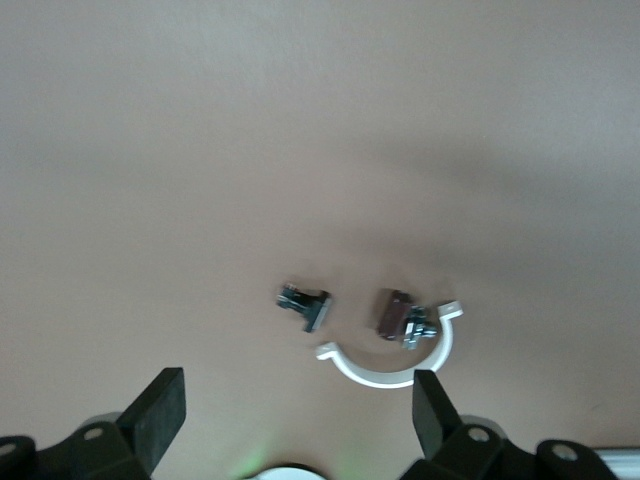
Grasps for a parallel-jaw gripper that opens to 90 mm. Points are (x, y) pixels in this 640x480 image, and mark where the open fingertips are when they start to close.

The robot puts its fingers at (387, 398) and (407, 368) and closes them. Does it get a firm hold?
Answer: No

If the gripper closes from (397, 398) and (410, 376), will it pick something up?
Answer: No

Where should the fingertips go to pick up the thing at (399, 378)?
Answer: [[350, 380], [363, 358]]

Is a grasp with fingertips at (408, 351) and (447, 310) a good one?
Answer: No

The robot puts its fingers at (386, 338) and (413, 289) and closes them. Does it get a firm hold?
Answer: Yes

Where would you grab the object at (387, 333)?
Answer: [[372, 316], [423, 342]]

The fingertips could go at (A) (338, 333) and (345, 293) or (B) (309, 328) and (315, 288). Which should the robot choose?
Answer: B

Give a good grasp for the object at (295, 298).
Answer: [[295, 333], [313, 278]]

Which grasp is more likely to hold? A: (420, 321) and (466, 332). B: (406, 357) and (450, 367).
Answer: A

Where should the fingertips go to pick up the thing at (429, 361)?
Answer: [[432, 332], [456, 337]]

